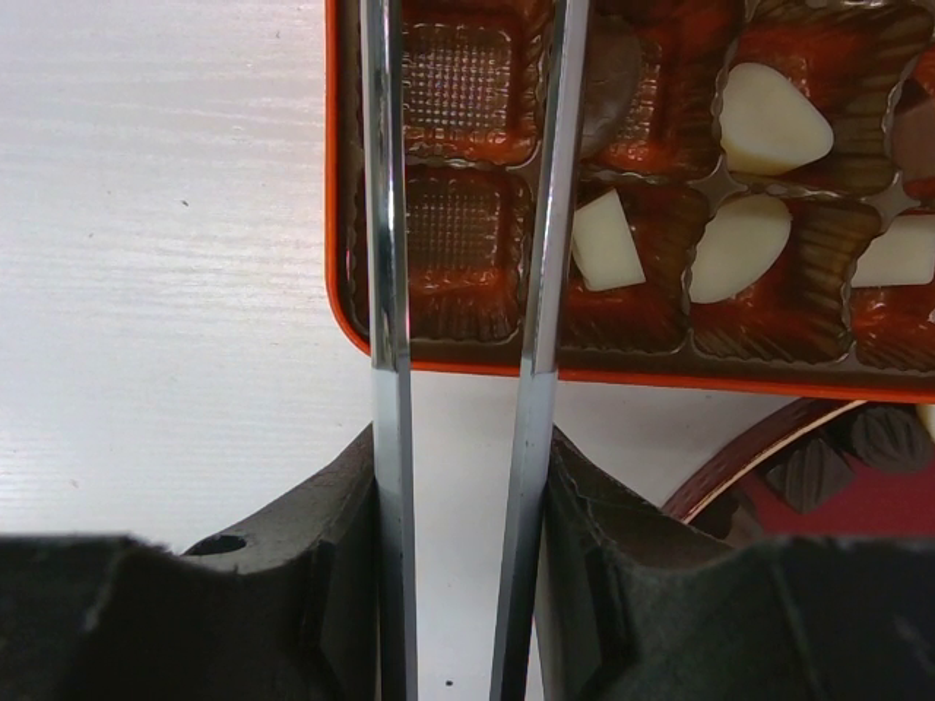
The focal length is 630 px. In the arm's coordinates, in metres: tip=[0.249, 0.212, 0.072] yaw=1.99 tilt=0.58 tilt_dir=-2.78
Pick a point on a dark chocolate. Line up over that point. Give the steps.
Dark chocolate: pixel (810, 475)
Spot straight below the gripper: (456, 343)
Offset right in the image ≈ 0.116 m
Offset up in the image ≈ -0.041 m
Image right, in the arm's axes = (cos(yaw), sin(yaw)) = (cos(1.99), sin(1.99)) = (-0.407, 0.913)
Image up, in the arm's axes = (-sin(yaw), cos(yaw)) = (-0.913, -0.407)
Move = offset right × image right + offset up × image up = 0.116 × (-0.407, 0.913) + (-0.041) × (-0.913, -0.407) = (-0.010, 0.123) m
Target = tip + move = (0.249, 0.212) + (-0.010, 0.123) = (0.239, 0.335) m
Distance to move = √((-0.010)² + 0.123²) = 0.123 m
Lined up already (within 0.02 m)? 0.123 ≥ 0.02, so no
